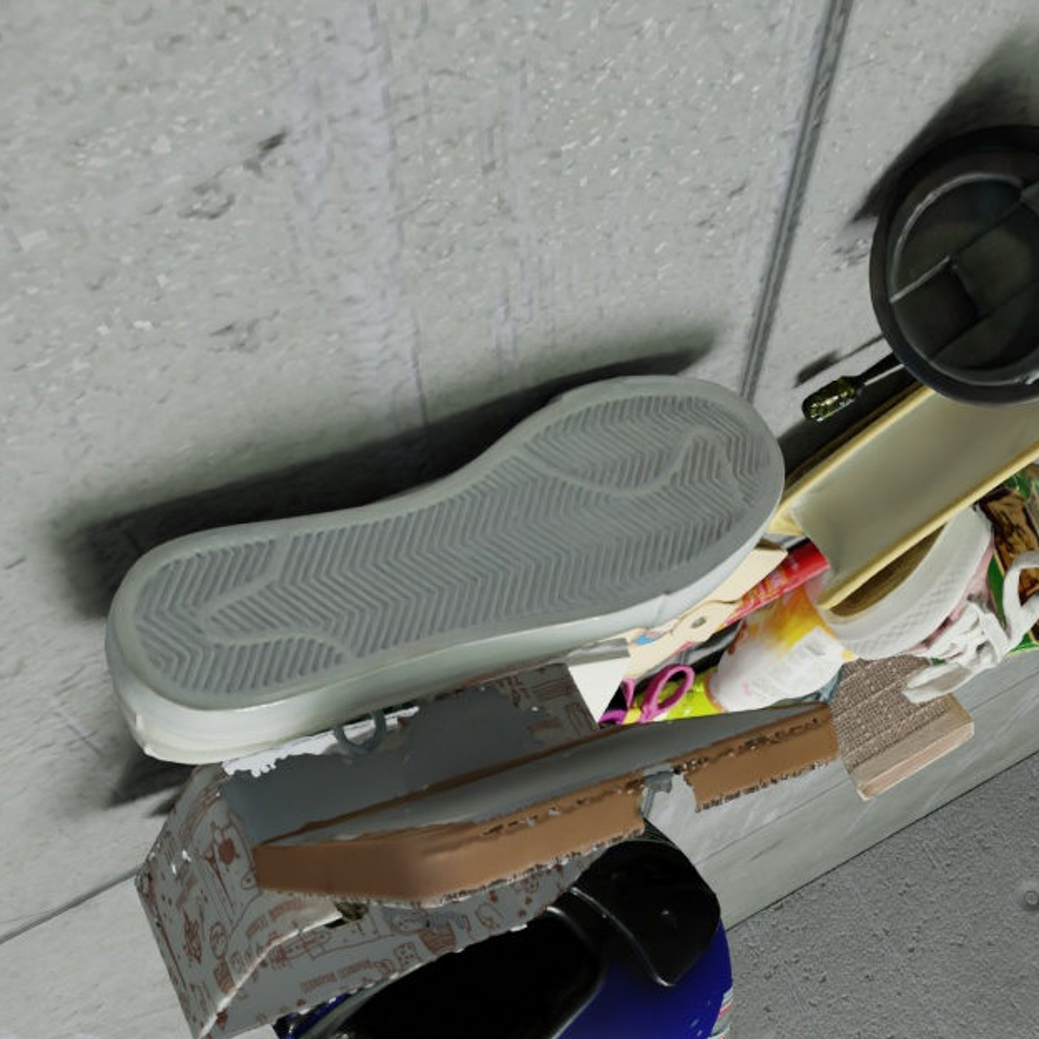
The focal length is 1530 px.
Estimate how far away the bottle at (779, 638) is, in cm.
89.4
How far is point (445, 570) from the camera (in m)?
0.474
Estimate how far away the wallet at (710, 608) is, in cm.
77.2
